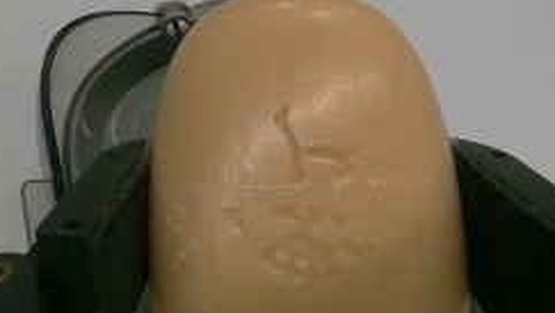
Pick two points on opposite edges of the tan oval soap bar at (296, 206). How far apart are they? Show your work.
Real span ≈ 5.1 cm
Edges: (151, 206), (457, 206)
Span in pixels = 457 - 151 = 306 px
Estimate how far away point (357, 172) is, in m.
0.08
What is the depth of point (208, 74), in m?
0.09
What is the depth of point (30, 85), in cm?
18.3
